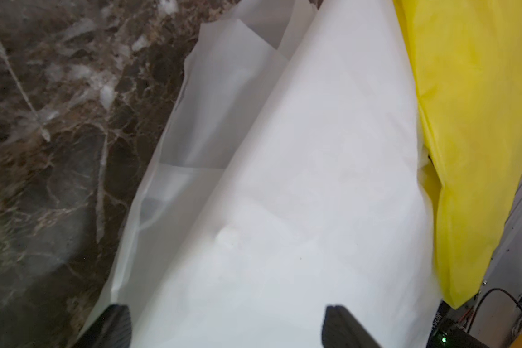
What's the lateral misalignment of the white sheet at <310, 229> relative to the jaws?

Something like 39 mm right.

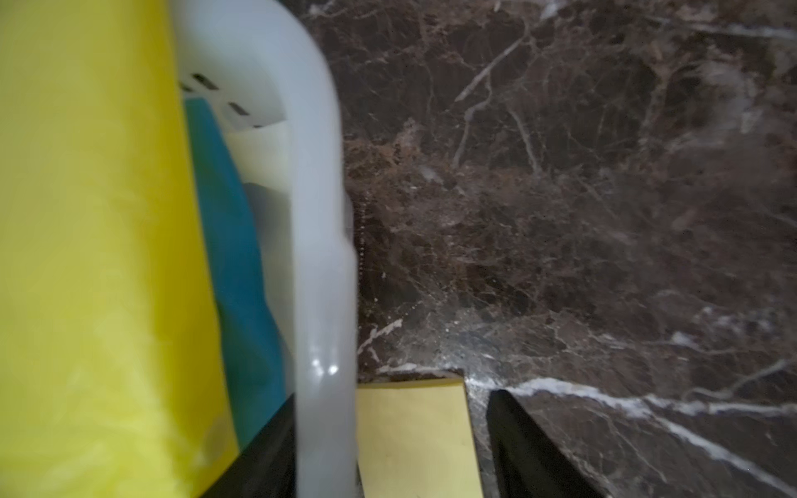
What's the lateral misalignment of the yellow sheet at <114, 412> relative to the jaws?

Something like 73 mm left.

